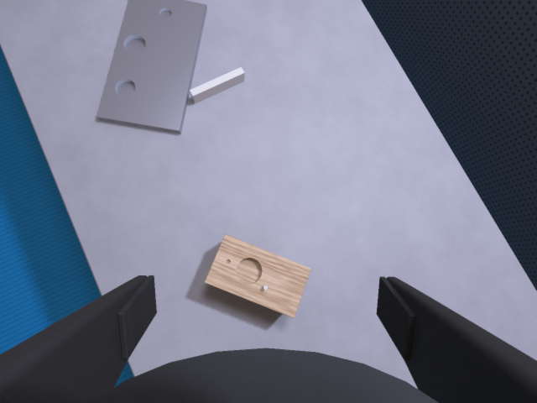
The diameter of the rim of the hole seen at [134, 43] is 1.2 in.
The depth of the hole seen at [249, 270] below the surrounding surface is 0.3 in.
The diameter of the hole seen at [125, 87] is 1.1 in.
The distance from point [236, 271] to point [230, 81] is 10.6 in.
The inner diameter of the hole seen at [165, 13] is 0.7 in.
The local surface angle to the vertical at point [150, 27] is 90°.
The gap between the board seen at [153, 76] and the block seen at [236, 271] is 6.3 in.
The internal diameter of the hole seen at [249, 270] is 1.2 in.
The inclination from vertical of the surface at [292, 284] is 90°.
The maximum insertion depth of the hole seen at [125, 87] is 0.3 in.
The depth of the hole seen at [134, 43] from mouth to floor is 0.3 in.
